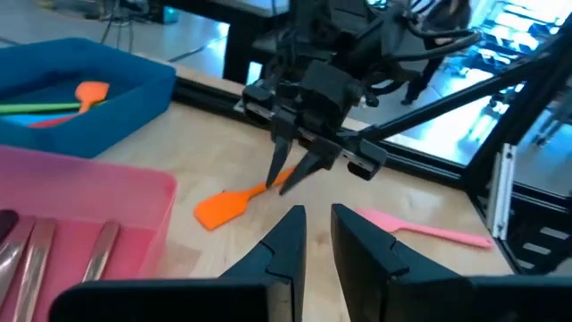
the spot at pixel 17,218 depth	25.5 centimetres
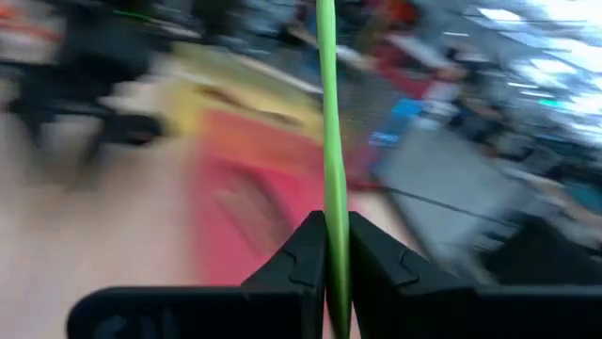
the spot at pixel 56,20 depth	27.6 centimetres
